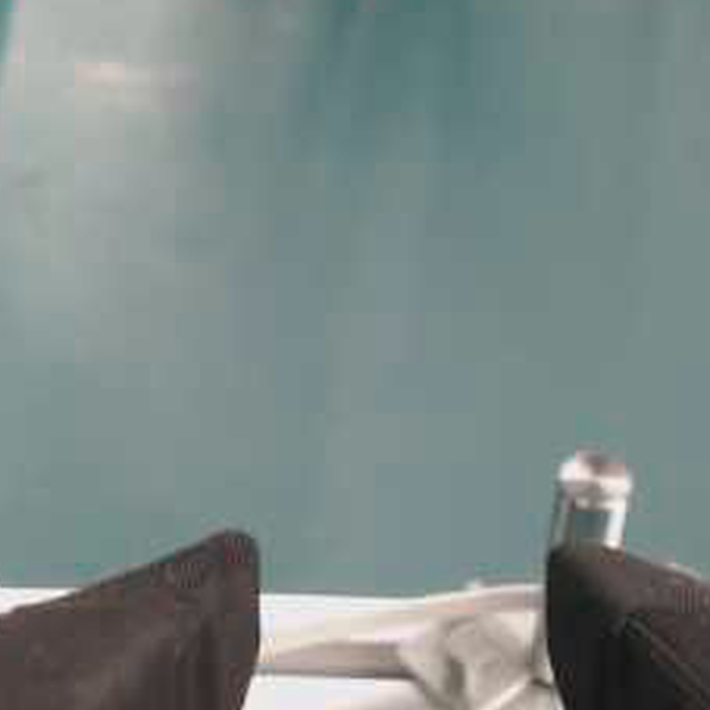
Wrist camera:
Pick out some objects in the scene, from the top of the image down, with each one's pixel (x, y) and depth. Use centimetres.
1. metal peg: [592, 492], 32.3 cm
2. white cable: [498, 598], 36.9 cm

